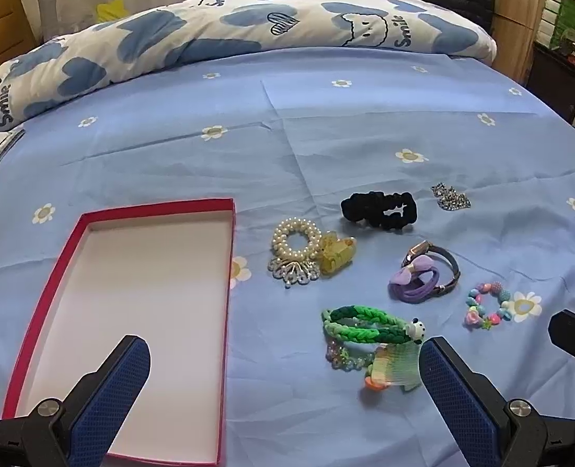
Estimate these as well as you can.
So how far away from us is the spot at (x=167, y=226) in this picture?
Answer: roughly 37.8cm
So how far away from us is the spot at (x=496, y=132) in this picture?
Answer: roughly 56.9cm
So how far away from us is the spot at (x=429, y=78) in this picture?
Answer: roughly 77.4cm
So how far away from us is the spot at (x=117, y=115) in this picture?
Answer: roughly 62.6cm
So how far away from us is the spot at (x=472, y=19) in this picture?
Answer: roughly 166.1cm
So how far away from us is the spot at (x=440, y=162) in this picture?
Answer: roughly 48.1cm
